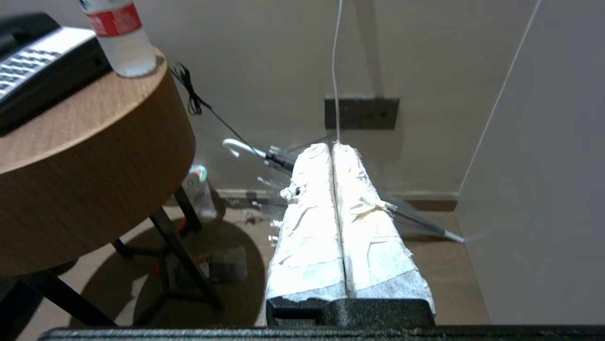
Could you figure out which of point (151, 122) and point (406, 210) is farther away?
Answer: point (406, 210)
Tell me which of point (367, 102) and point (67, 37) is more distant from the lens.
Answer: point (367, 102)
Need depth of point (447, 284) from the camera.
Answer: 82.7 cm
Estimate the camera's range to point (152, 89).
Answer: 42.7 cm
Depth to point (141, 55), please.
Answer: 46.4 cm
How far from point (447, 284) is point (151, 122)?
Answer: 82.4 cm
